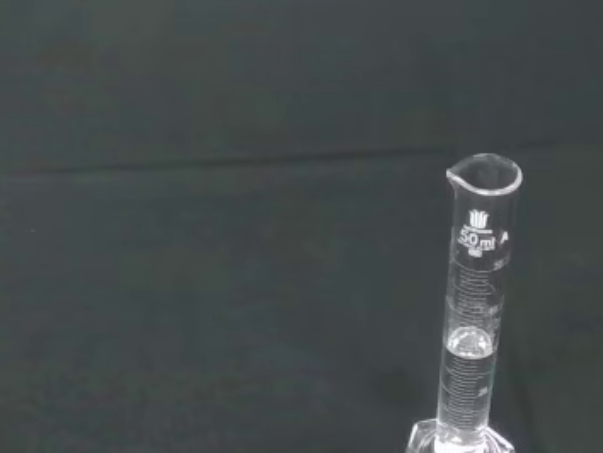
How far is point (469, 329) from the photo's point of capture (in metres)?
0.473

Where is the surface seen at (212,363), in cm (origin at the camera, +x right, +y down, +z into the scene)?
(-5.3, 8.1, 61.6)

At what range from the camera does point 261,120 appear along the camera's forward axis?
2.642 feet

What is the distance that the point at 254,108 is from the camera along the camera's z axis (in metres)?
0.820

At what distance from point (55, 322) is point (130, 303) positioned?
0.046 meters

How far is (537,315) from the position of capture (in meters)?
0.637

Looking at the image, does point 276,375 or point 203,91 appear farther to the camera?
point 203,91

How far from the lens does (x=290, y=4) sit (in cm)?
94.2

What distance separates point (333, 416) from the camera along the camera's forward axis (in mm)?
583

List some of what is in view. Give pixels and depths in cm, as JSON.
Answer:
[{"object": "cylinder", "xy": [470, 343], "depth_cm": 47.8}]

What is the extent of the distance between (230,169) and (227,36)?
188 mm

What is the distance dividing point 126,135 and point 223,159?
82 mm

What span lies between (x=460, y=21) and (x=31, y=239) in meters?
0.424

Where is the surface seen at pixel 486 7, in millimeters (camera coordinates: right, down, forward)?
(166, -197, 928)

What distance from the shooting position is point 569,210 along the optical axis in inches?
28.07

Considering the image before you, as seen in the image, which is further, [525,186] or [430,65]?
[430,65]

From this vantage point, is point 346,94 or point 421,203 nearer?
point 421,203

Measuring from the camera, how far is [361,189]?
0.736 meters
